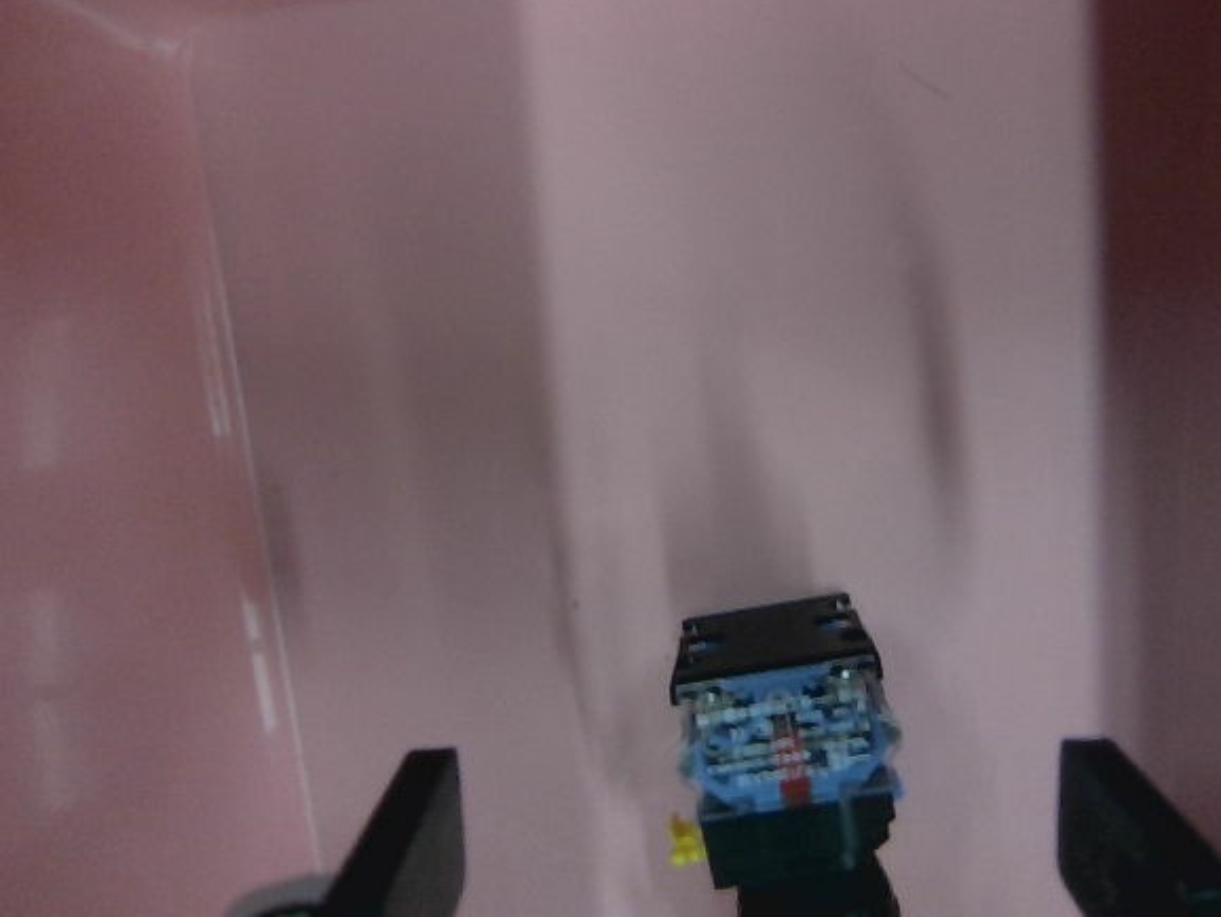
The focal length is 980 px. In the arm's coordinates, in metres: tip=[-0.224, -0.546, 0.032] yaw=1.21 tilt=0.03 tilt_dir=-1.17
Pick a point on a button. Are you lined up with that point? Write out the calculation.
Button: at (786, 738)
Spot straight below the gripper: (753, 766)
Error right in the image ≈ 0.005 m
Error up in the image ≈ 0.005 m
Image right, in the arm's axes = (cos(yaw), sin(yaw)) = (cos(1.21), sin(1.21)) = (0.353, 0.936)
Image up, in the arm's axes = (-sin(yaw), cos(yaw)) = (-0.936, 0.353)
Move = error right × image right + error up × image up = 0.005 × (0.353, 0.936) + 0.005 × (-0.936, 0.353) = (-0.003, 0.006) m
Target = tip + move = (-0.224, -0.546) + (-0.003, 0.006) = (-0.227, -0.540) m
Length of the move = √((-0.003)² + 0.006²) = 0.007 m
Lined up (within 0.02 m)? 0.007 < 0.02, so yes
